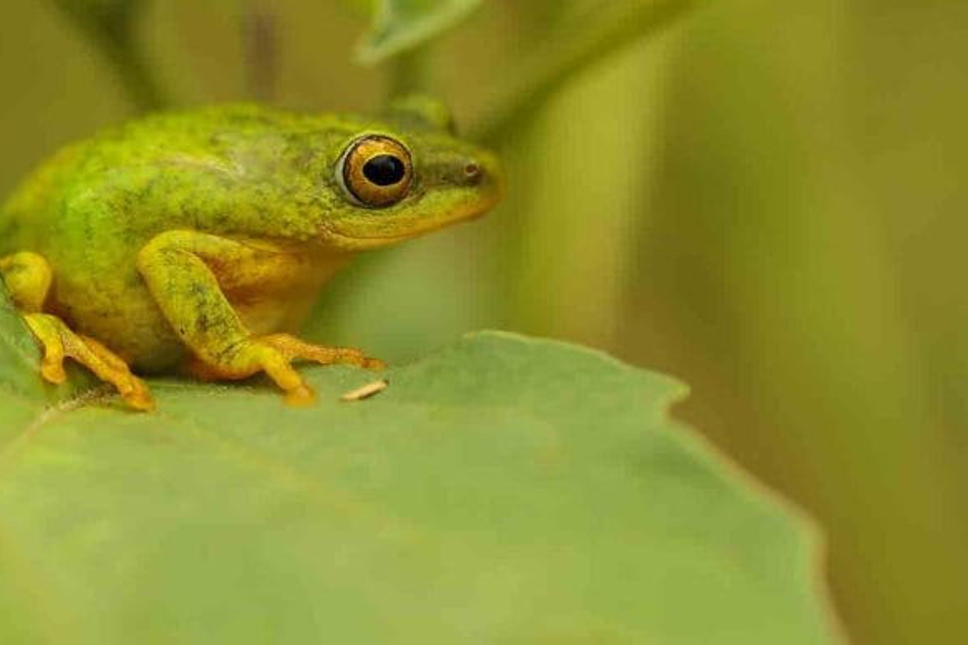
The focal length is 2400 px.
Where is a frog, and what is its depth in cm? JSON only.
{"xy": [224, 236], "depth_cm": 11.6}
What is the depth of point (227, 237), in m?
0.12
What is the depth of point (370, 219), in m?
0.12
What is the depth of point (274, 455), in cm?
9.0
